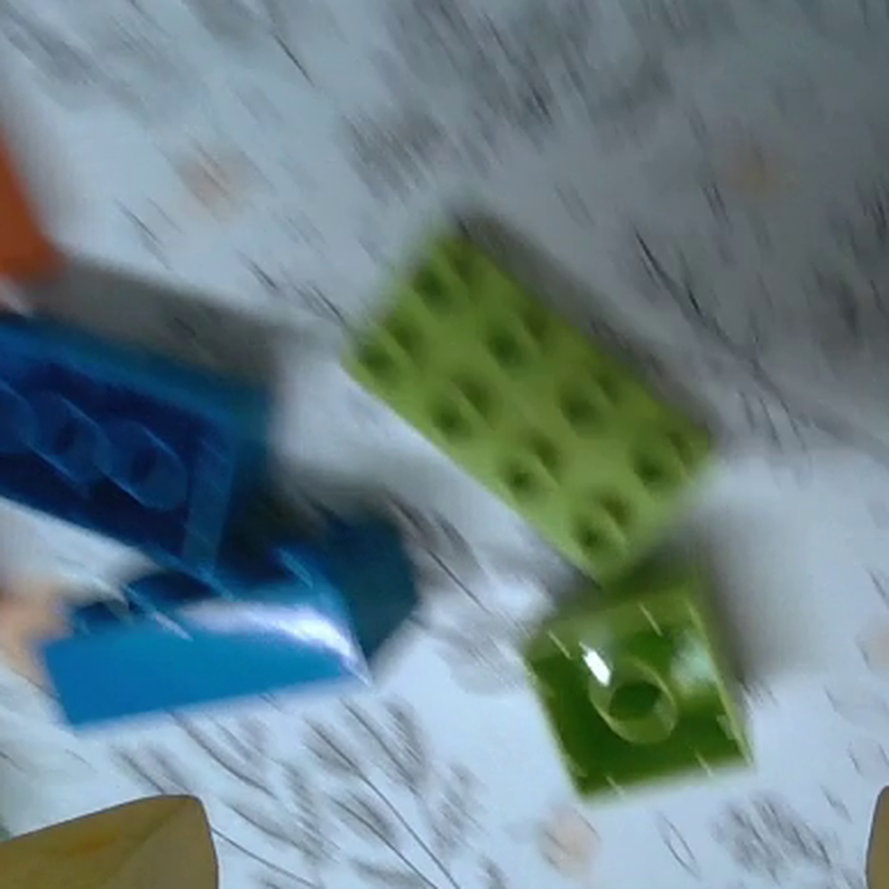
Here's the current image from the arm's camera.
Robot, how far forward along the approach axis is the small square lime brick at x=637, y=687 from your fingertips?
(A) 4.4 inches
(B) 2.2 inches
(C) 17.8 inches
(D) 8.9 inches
B
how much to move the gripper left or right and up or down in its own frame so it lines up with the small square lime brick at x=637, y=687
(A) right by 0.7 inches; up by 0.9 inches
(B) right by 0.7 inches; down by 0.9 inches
B
